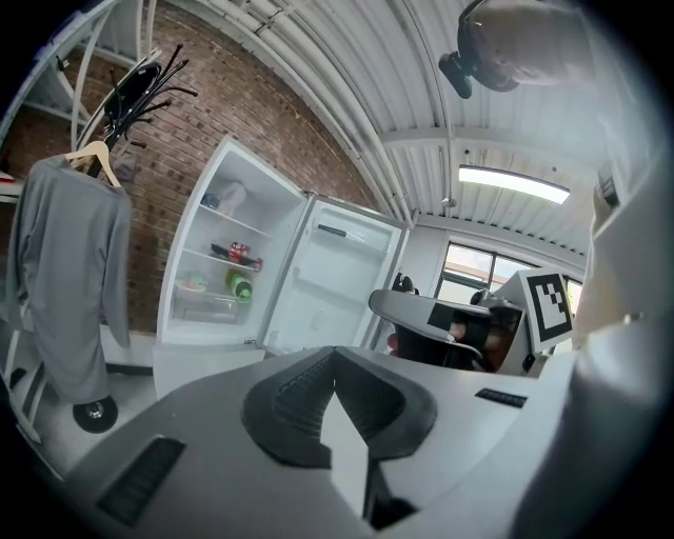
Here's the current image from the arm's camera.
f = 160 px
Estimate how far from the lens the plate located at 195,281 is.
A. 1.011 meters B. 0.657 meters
B.
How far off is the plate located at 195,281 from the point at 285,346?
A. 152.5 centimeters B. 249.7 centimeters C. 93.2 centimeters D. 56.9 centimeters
D.
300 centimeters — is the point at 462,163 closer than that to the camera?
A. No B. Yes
B.
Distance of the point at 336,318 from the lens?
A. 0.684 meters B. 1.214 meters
A.
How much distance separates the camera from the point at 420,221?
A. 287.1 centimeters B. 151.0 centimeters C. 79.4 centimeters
A.
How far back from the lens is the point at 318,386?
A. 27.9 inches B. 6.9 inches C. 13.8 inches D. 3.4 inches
D.
